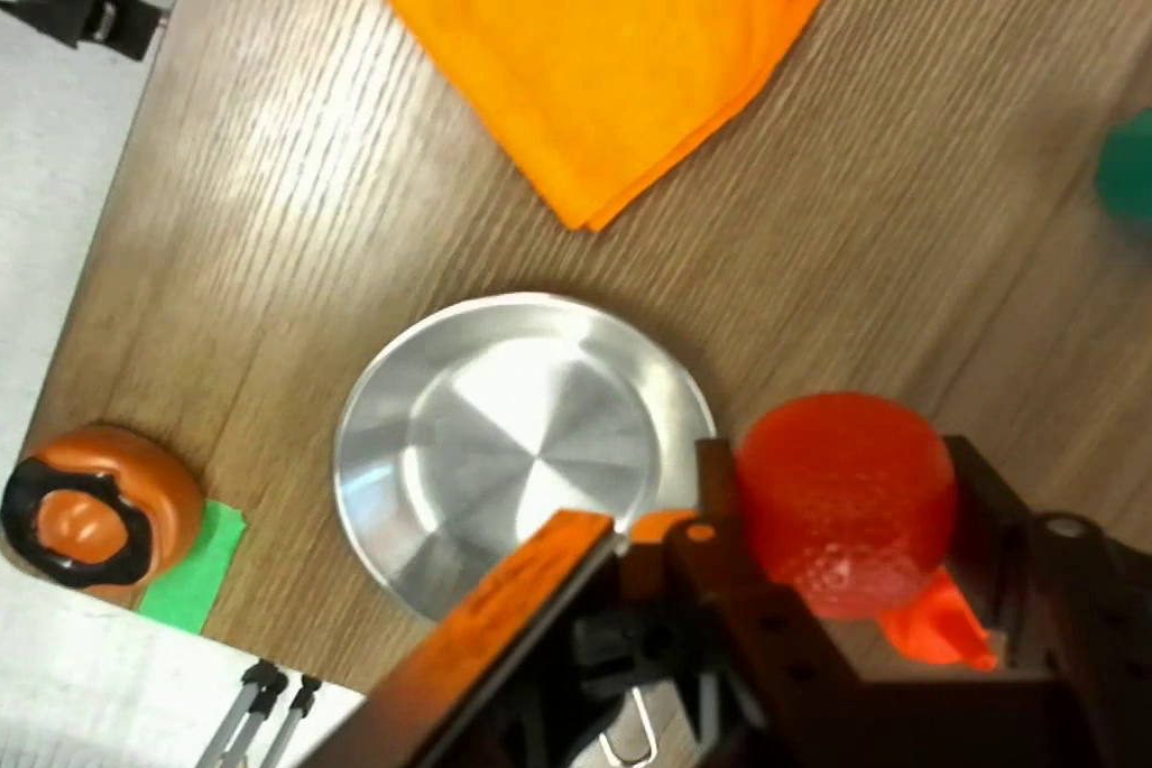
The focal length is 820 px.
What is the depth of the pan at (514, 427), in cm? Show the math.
True size ≈ 13.2 cm
Edge pixels: (338, 511), (674, 359)
Size in the image = √((674 - 338)² + (511 - 359)²) = 369 px
Distance = focal length · true size / size in the image = 820 · 13.2 / 369 = 29.3 cm
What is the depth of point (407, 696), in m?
0.090
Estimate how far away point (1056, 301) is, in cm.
32.0
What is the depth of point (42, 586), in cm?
107.6
